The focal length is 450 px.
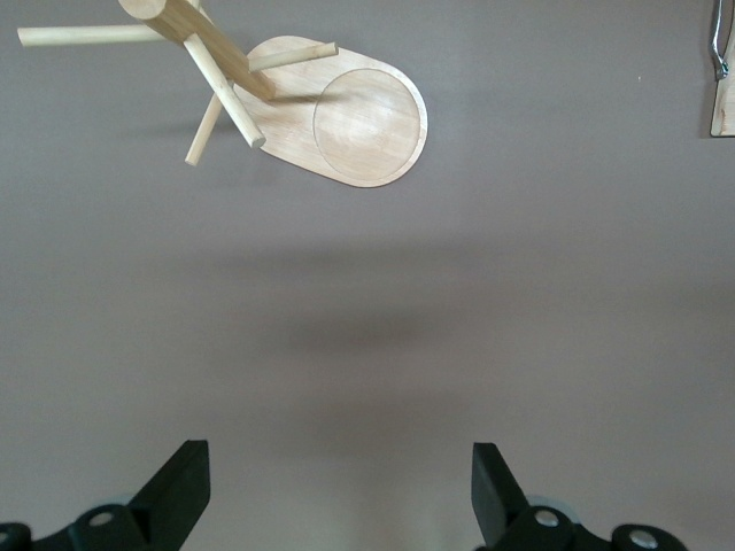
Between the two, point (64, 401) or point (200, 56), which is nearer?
point (200, 56)

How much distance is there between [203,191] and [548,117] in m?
0.40

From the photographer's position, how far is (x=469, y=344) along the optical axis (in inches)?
22.49

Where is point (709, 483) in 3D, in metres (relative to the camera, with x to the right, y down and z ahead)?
(0.485, 0.292, 0.635)

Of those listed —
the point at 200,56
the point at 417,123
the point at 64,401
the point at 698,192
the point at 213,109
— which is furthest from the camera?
the point at 64,401

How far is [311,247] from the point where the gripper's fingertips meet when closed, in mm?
389

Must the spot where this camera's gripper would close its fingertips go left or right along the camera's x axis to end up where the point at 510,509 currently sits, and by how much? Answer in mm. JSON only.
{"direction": "right", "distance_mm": 46}

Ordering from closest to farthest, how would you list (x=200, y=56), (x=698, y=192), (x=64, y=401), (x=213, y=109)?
(x=200, y=56) → (x=213, y=109) → (x=698, y=192) → (x=64, y=401)

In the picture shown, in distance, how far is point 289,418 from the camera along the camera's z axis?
0.59m

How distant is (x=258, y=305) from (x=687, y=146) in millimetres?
543

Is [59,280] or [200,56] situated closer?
[200,56]

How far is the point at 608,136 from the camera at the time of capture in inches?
20.07

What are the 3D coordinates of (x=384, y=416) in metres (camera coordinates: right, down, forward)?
(0.017, 0.181, 0.593)

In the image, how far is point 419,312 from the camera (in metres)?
0.56

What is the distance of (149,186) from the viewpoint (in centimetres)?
51.2

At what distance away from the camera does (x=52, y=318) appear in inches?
21.54

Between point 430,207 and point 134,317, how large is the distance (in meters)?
0.39

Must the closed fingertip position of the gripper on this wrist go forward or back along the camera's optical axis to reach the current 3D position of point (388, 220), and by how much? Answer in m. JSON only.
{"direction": "forward", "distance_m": 0.365}

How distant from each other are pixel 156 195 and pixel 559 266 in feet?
1.61

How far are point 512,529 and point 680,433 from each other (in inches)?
26.20

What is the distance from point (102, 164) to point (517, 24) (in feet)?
1.60

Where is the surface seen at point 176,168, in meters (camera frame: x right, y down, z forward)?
(-0.223, -0.129, 0.507)

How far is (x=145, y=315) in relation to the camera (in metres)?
0.55

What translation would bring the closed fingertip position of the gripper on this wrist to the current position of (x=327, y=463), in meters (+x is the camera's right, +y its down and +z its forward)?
(-0.049, 0.189, 0.445)

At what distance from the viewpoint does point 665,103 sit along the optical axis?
1.648ft

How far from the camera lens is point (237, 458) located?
60.4 centimetres
